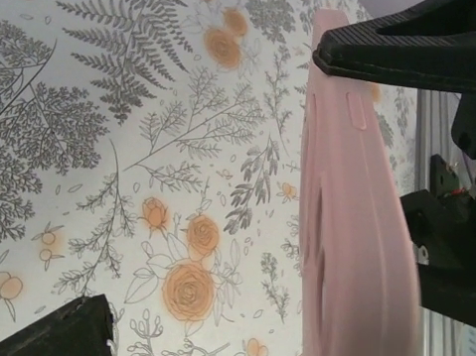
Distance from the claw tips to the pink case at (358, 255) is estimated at 0.04m.
